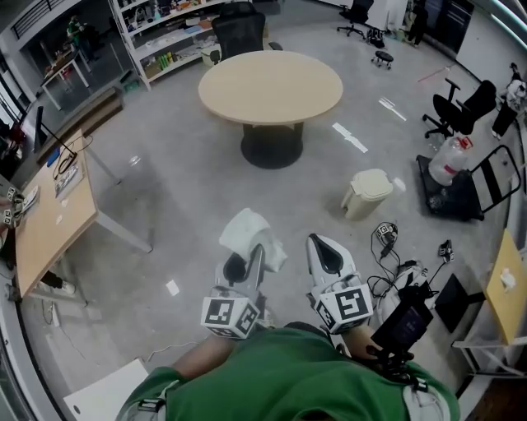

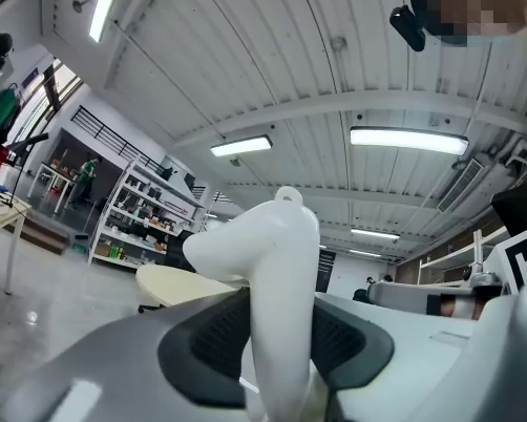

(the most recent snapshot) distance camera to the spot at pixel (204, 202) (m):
4.09
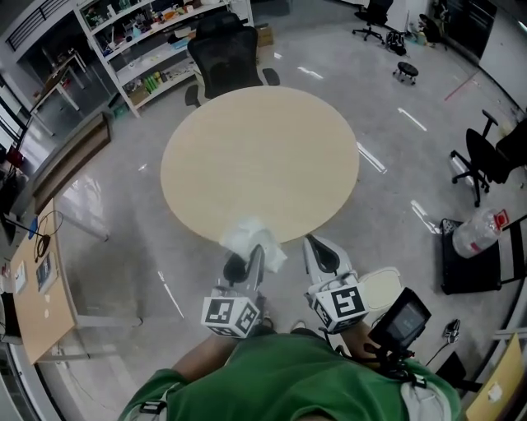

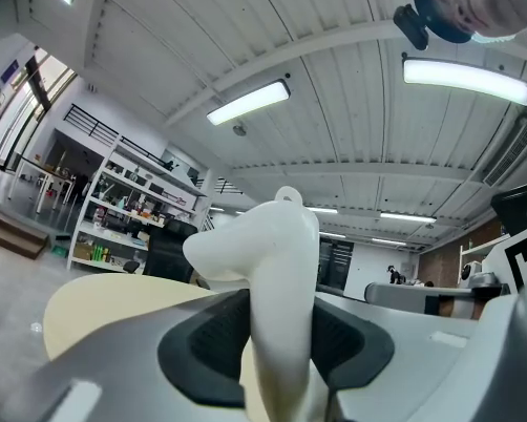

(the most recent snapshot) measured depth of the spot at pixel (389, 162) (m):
2.00
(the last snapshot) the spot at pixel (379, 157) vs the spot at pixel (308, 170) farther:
spot at pixel (308, 170)
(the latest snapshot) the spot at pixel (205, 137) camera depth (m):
3.03
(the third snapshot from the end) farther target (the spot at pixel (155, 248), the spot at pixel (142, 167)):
spot at pixel (155, 248)
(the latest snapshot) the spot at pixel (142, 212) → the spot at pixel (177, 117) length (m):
1.65
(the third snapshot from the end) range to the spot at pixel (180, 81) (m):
1.73
